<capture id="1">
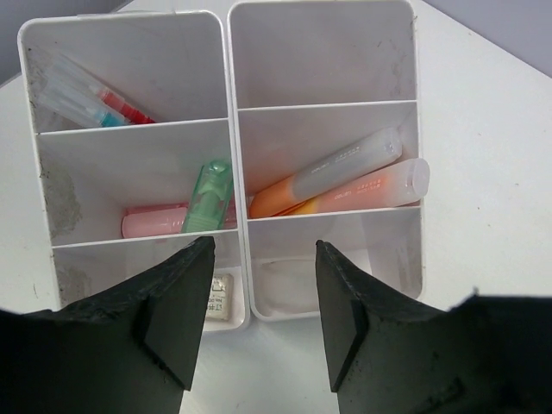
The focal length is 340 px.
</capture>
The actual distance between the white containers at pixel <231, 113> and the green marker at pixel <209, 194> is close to 59 millimeters.
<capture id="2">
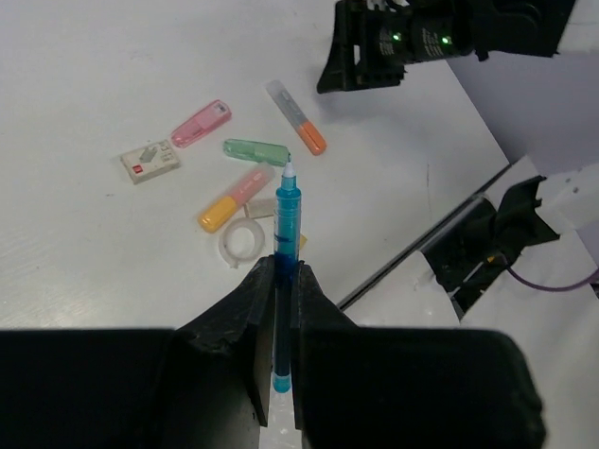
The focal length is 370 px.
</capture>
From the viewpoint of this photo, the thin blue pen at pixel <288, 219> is 129 millimeters away.
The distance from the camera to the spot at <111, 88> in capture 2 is 415 millimeters.
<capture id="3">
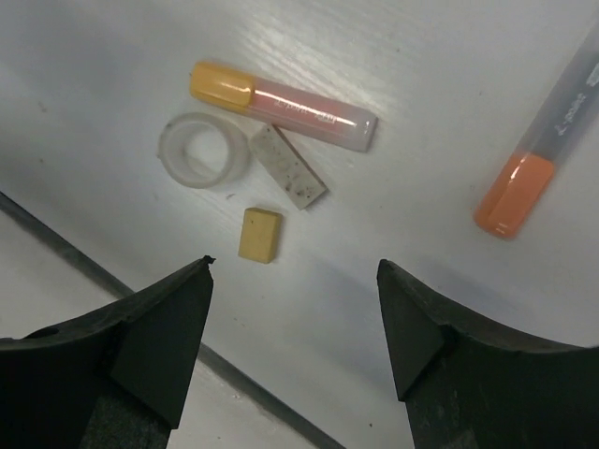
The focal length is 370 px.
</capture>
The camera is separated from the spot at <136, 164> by 261 millimeters.
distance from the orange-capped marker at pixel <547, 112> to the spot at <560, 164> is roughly 28 millimeters
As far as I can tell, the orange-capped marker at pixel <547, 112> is 184 millimeters from the camera.
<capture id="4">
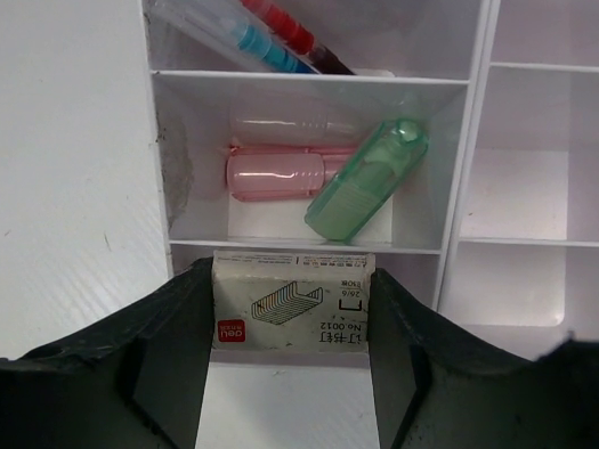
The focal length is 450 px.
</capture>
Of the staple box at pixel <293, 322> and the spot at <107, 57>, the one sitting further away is the spot at <107, 57>.
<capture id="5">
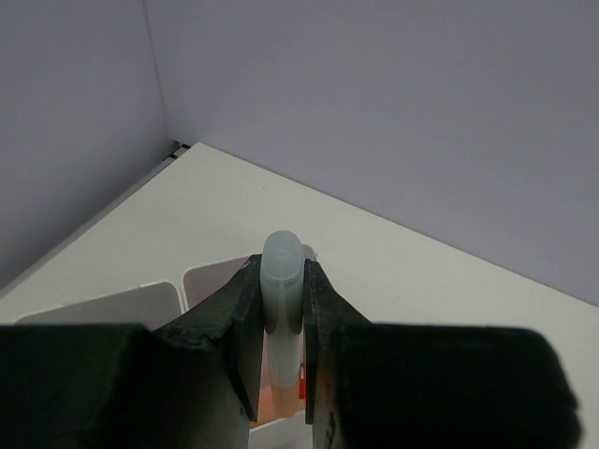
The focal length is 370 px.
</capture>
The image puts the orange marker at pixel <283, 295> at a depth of 122 millimeters.
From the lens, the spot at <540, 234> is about 391 millimeters away.
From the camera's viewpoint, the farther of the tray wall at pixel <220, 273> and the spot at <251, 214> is the spot at <251, 214>.
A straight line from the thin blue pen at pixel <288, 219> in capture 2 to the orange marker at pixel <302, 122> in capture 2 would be 401 millimeters long.
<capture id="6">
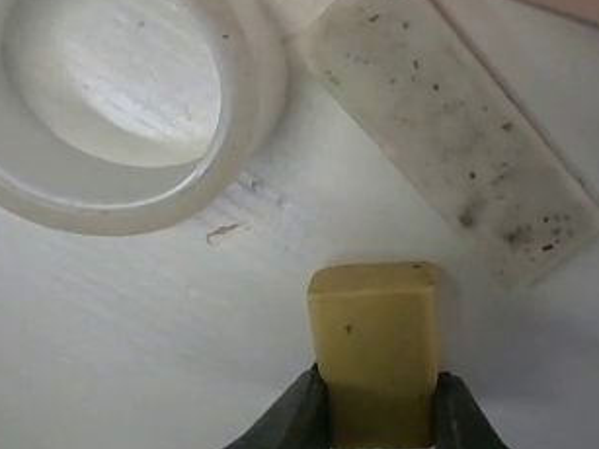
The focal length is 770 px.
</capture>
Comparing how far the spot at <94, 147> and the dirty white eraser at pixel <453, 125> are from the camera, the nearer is the dirty white eraser at pixel <453, 125>.
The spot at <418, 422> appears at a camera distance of 133 millimeters.
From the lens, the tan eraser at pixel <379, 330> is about 129 millimeters away.
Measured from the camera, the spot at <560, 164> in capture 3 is 190 millimeters away.
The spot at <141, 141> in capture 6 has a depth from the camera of 139 millimeters.
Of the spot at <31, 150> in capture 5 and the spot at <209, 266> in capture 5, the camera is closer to the spot at <209, 266> in capture 5.
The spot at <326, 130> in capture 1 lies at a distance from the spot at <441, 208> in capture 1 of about 146 millimeters.
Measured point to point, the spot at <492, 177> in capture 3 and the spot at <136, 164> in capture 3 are 234 millimeters apart.
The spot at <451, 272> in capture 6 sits 136 millimeters from the camera.
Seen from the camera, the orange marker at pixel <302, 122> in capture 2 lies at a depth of 506 millimeters.
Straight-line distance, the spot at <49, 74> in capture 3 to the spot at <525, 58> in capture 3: 314 millimeters.
